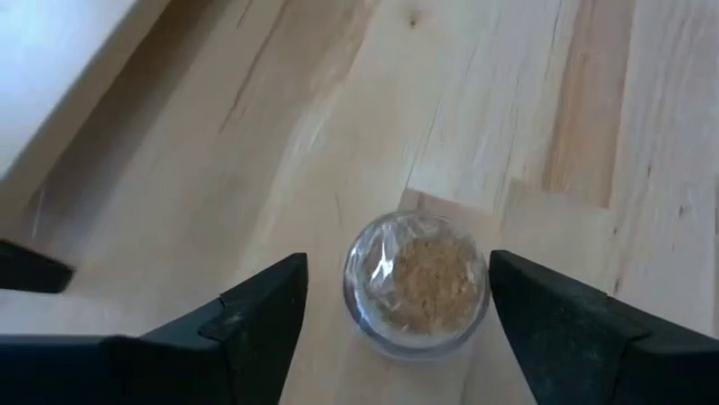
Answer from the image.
<question>Under 240 millimetres from the camera, the wooden table @ (629, 101)? True or false?</question>
<answer>True</answer>
<question>whats closer to the camera the point at (80, 330) or the point at (446, 102)</question>
<answer>The point at (80, 330) is the nearer one.</answer>
<question>Calculate the distance from the wooden table @ (629, 101) to the point at (620, 191). Report lengths in millimeters.</question>
<answer>approx 51 millimetres</answer>
<question>How long would a straight line from the point at (118, 32) to the point at (583, 69) be? Report lengths in millimeters.</question>
<answer>Around 209 millimetres.</answer>
<question>Please verify whether the lens is less than 300 millimetres from the point at (583, 69). True or false?</question>
<answer>True</answer>
